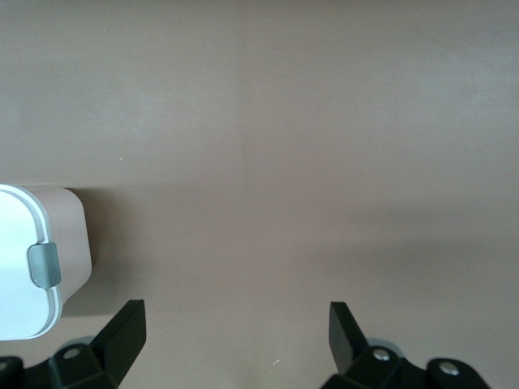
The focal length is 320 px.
(1) Advance the TCP 0.2 meters along its approach direction: would it remain short of the lid? (Y/N)
Solution: Y
(2) How far should you strafe to line up with the lid?
Solution: 0.314 meters to the left, roughly.
